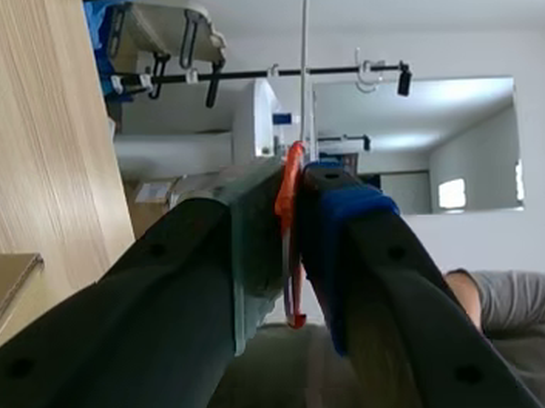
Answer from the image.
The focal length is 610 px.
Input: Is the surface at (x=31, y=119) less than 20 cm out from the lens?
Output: No
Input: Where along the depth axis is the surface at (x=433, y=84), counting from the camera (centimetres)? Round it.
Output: 260 cm
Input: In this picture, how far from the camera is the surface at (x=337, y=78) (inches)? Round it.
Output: 103 in
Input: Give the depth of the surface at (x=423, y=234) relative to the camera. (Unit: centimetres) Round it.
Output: 265 cm
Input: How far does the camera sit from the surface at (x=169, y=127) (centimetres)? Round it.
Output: 248 cm
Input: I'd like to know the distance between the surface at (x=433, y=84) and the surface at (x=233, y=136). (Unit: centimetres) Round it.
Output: 94 cm
